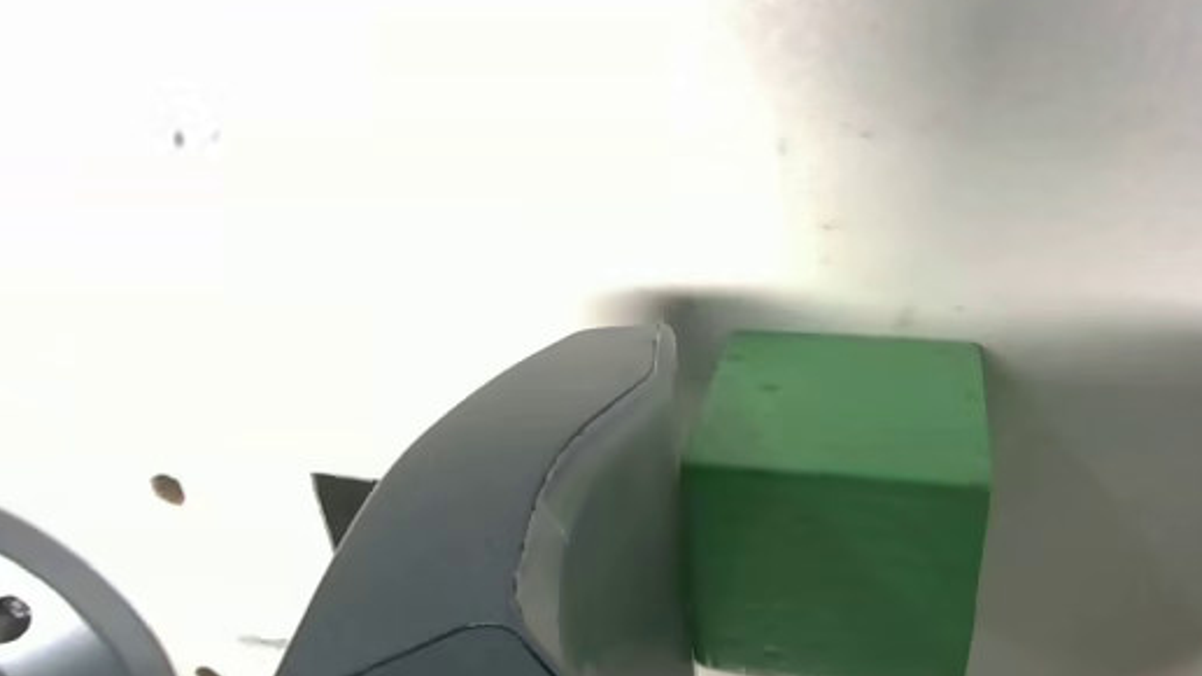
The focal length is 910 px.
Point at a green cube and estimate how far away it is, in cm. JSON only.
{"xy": [835, 509], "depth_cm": 11.9}
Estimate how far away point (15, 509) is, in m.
0.228
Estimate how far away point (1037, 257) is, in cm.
13.5
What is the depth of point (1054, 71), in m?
0.122
